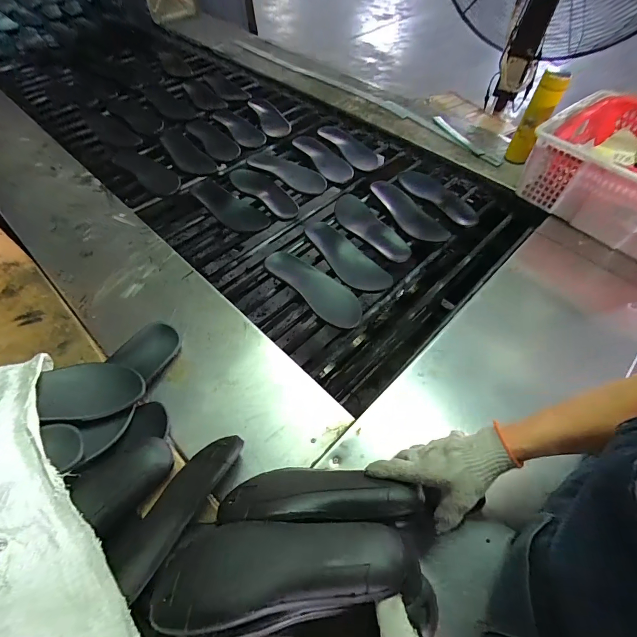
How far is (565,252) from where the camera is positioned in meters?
0.795

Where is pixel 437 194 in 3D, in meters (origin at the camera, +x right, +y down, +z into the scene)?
(0.331, -0.347, 0.952)

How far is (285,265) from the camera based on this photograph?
761 millimetres

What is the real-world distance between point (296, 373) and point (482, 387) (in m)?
0.336

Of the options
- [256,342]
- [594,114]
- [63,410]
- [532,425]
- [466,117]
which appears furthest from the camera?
[466,117]

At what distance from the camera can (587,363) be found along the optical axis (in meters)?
0.679

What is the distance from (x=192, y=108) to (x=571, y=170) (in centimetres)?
115.6

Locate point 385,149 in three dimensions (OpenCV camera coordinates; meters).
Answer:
(0.213, -0.541, 1.087)

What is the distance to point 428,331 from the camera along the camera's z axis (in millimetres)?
1383

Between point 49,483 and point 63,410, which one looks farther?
point 63,410

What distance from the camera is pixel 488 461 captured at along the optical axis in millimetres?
400

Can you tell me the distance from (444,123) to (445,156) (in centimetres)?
15.1

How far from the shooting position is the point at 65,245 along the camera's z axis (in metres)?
0.796

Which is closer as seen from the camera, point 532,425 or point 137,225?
point 532,425

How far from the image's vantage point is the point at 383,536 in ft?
1.268

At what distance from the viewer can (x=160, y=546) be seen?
0.419 m

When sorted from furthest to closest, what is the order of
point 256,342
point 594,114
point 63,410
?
point 594,114, point 256,342, point 63,410

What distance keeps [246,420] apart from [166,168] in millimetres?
837

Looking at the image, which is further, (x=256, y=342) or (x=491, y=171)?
(x=491, y=171)

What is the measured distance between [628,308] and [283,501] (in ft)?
2.636

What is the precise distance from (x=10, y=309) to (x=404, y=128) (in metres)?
1.116

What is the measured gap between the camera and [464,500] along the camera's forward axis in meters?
0.405

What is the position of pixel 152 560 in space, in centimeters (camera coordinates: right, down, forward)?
(-19.7, 28.7, 40.4)
